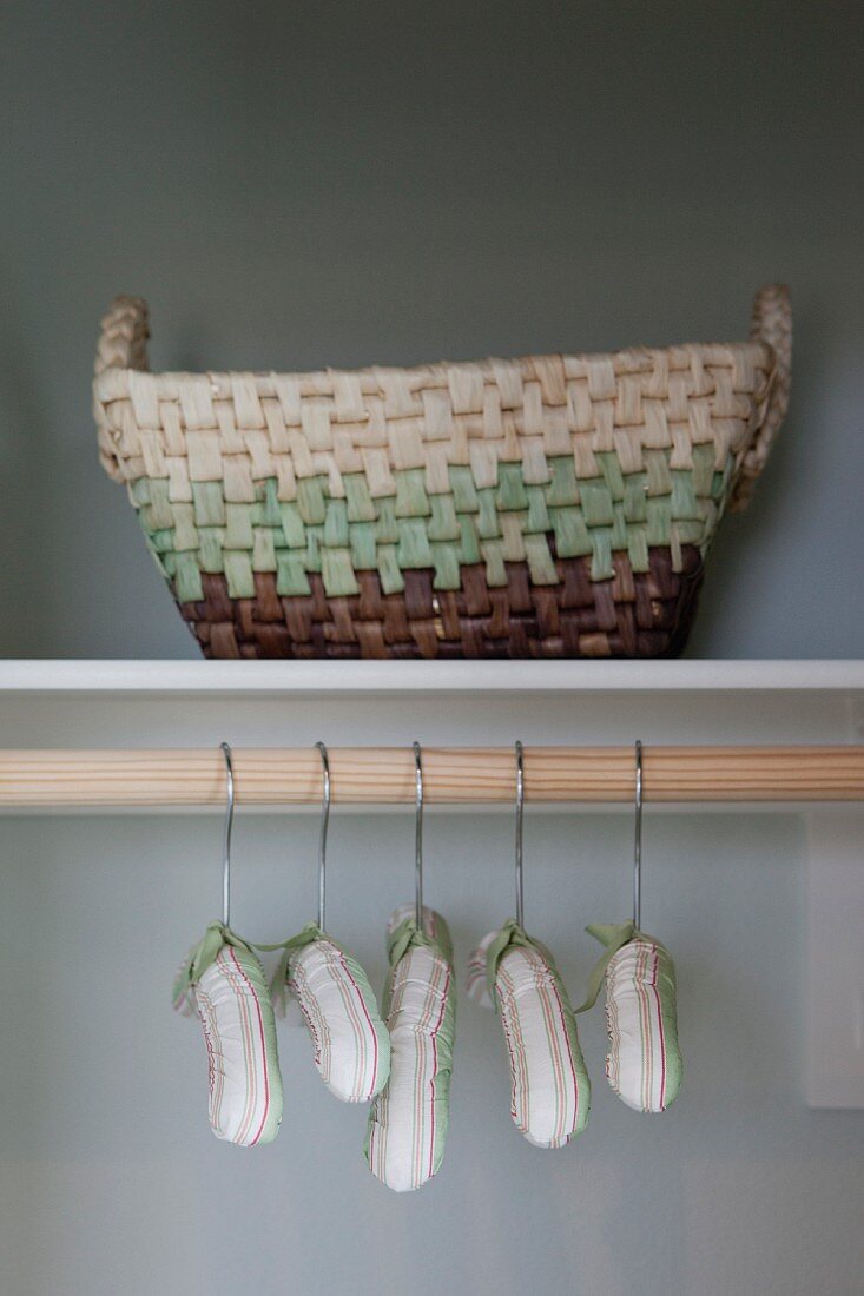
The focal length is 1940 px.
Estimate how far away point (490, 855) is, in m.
1.32
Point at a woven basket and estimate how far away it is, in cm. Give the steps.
Location: (442, 494)
Opposite edges: (137, 504), (753, 478)
Apparent size = √((753 − 137)² + (504 − 478)²) = 617 px
True size ≈ 34.6 cm
Distance from the camera = focal length × true size / apparent size = 1940 × 34.6 / 617 = 108.8 cm
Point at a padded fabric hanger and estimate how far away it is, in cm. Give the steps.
Location: (415, 1038)
Opposite edges: (408, 1190), (420, 747)
Apparent size = √((420 − 408)² + (1190 − 747)²) = 443 px
True size ≈ 23.2 cm
Distance from the camera = focal length × true size / apparent size = 1940 × 23.2 / 443 = 101.6 cm
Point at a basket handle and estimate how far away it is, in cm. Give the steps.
Location: (778, 392)
Opposite edges: (745, 507), (782, 284)
Apparent size = √((782 − 745)² + (507 − 284)²) = 226 px
True size ≈ 13.2 cm
Distance from the camera = focal length × true size / apparent size = 1940 × 13.2 / 226 = 113.3 cm
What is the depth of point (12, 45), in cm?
134.7
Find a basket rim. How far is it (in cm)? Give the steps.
Location: (489, 364)
Opposite edges: (94, 379), (770, 354)
Apparent size = √((770 − 94)² + (379 − 354)²) = 676 px
True size ≈ 37.2 cm
Distance from the camera = focal length × true size / apparent size = 1940 × 37.2 / 676 = 106.8 cm
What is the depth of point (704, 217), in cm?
134.7
